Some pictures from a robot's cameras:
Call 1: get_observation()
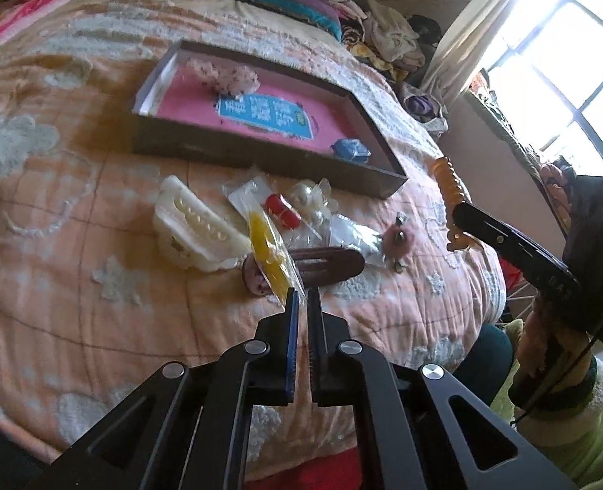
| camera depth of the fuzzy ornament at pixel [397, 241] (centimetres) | 26.2 |
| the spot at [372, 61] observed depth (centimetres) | 142.7 |
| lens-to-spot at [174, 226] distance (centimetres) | 14.7 |
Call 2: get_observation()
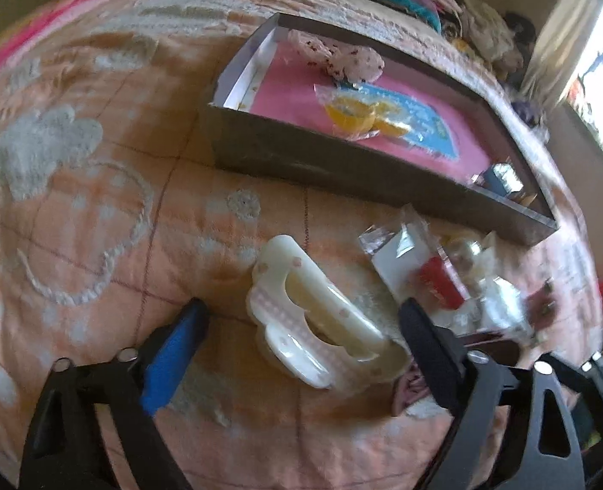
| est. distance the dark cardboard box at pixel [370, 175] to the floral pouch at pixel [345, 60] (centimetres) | 11.9 |
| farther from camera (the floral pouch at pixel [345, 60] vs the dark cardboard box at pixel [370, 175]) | floral pouch |
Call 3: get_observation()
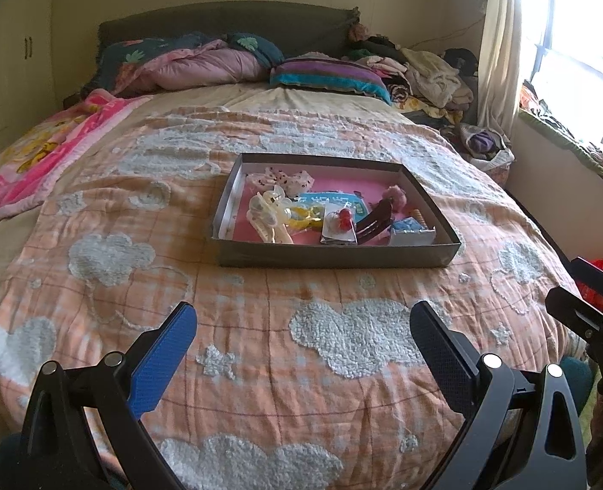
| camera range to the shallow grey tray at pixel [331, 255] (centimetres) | 28.2 |
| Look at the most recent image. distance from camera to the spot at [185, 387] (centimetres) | 18.6 |
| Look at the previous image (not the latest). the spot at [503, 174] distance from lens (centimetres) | 17.9 |
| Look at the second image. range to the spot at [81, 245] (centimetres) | 9.5 |
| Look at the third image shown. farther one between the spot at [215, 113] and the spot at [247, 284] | spot at [215, 113] |
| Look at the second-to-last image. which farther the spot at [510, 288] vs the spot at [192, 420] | spot at [510, 288] |
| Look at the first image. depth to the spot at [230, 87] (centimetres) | 26.2 |
